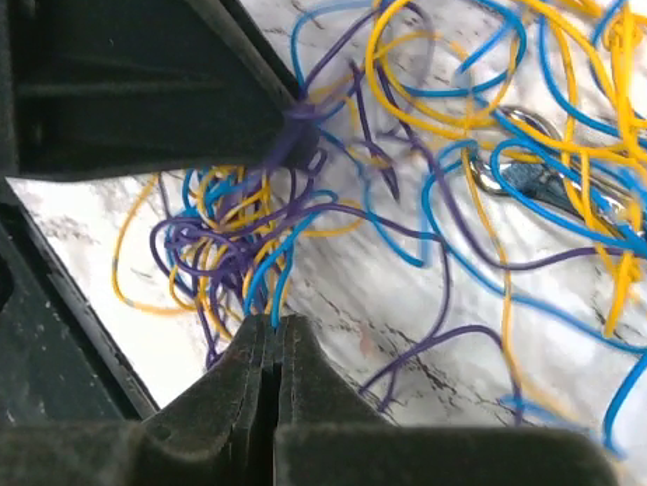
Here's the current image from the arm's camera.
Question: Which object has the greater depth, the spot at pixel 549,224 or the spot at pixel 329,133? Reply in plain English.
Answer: It's the spot at pixel 329,133.

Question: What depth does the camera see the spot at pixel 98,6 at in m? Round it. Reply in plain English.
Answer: It's about 0.11m away.

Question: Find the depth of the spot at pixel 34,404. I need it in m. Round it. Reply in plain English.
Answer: It's 0.26m away.

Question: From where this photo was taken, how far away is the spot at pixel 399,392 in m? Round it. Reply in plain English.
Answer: 0.18m, roughly.

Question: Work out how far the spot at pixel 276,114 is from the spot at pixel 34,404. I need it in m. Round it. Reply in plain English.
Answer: Around 0.21m, point to point.

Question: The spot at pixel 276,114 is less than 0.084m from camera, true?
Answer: No.

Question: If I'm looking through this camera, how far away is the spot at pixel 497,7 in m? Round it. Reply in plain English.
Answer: 0.16m from the camera.

